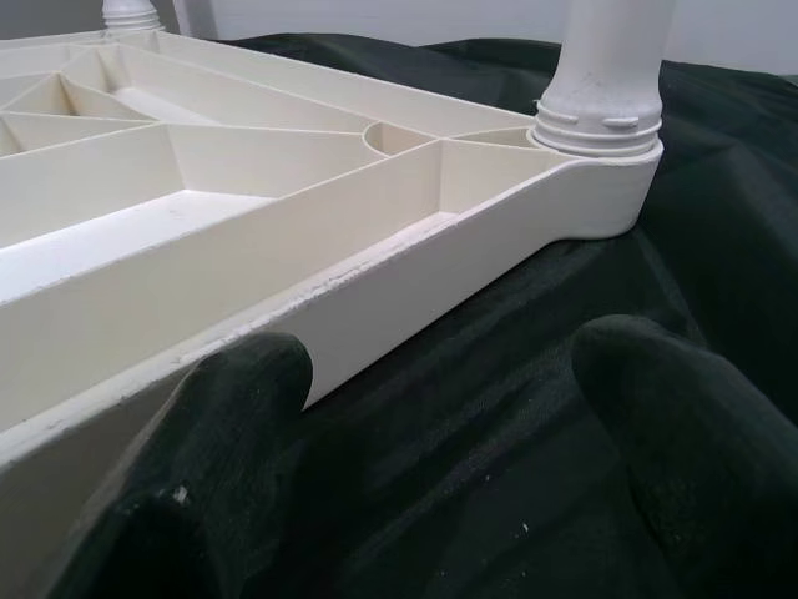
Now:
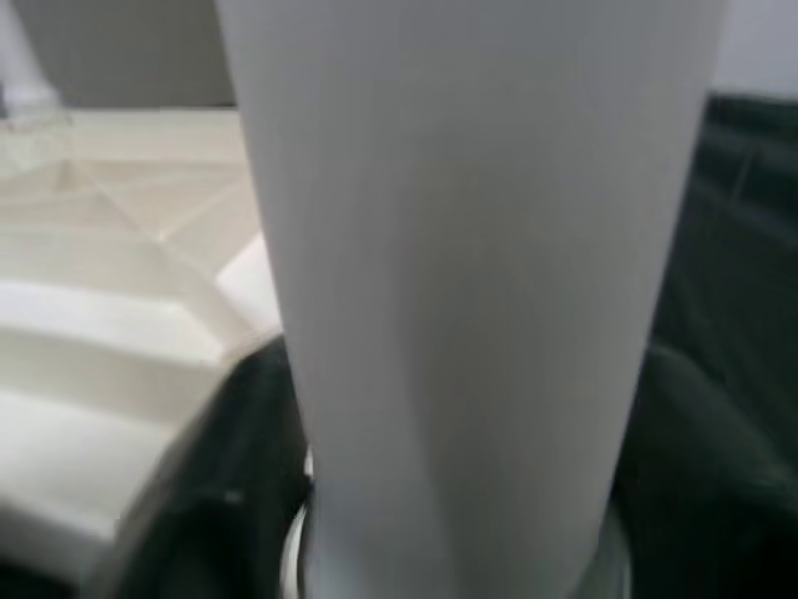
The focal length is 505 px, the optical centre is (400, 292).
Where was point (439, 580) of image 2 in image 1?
out of view
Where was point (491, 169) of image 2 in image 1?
out of view
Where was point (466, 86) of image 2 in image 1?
out of view
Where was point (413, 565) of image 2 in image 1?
out of view
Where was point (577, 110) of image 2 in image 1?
out of view
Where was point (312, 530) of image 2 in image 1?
out of view
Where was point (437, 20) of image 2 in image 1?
out of view
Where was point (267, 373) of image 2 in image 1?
on the gripper
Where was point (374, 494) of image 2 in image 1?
out of view
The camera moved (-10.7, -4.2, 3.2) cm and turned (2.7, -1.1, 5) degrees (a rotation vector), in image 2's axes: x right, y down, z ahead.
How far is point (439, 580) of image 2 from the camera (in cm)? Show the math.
In image 1: out of view, so can't triangulate
Estimated depth ~ 5.8 cm
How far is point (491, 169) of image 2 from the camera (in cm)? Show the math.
In image 1: out of view, so can't triangulate
Estimated depth ~ 4.6 cm
